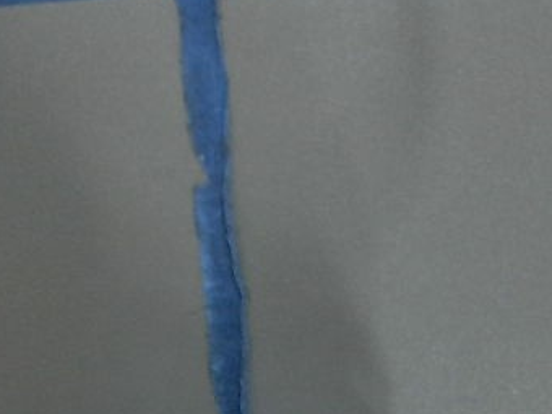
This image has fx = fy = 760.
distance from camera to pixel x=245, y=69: 0.165 metres
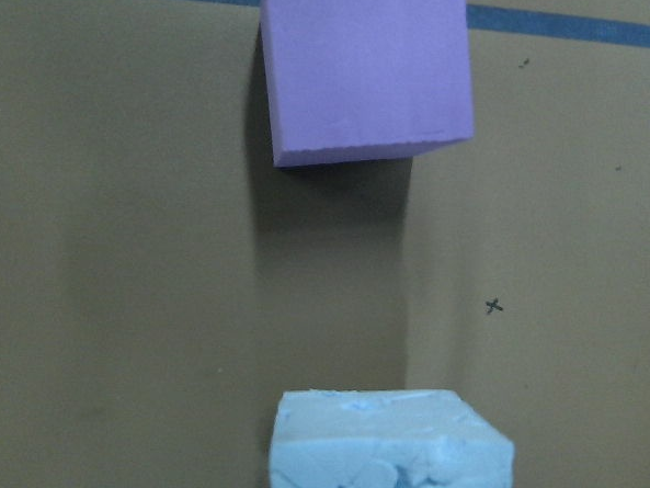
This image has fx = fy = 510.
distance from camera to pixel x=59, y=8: 0.192 metres
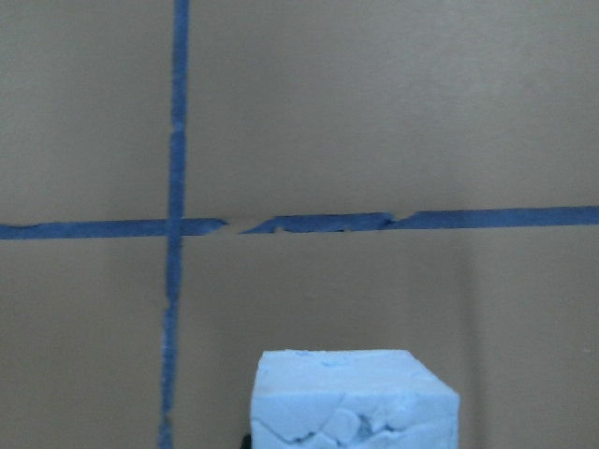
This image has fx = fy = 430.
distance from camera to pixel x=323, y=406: 0.123 metres
